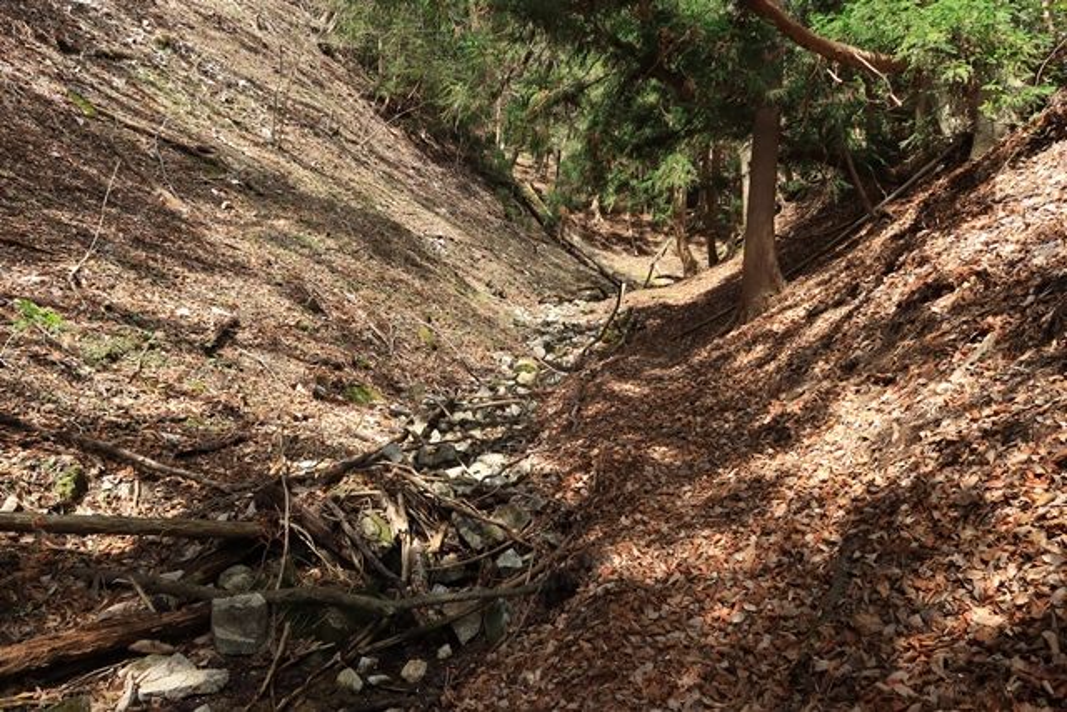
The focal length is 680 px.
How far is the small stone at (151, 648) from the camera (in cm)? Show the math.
Edges: (128, 648), (175, 648)
Actual size ≈ 29.7 cm
Apparent size = 175 - 128 = 47 px
Distance from the camera = focal length · actual size / apparent size = 680 · 29.7 / 47 = 429.7 cm
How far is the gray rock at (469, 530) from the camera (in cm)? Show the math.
Edges: (454, 515), (484, 548)
Actual size ≈ 38.7 cm
Apparent size = √((484 - 454)² + (548 - 515)²) = 45 px
Distance from the camera = focal length · actual size / apparent size = 680 · 38.7 / 45 = 584.8 cm
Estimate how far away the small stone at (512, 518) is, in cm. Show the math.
Edges: (492, 515), (532, 515)
Actual size ≈ 35.0 cm
Apparent size = 532 - 492 = 40 px
Distance from the camera = focal length · actual size / apparent size = 680 · 35.0 / 40 = 595.0 cm
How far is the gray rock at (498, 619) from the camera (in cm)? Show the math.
Edges: (496, 600), (496, 642)
Actual size ≈ 30.6 cm
Apparent size = 642 - 600 = 42 px
Distance from the camera = focal length · actual size / apparent size = 680 · 30.6 / 42 = 495.4 cm
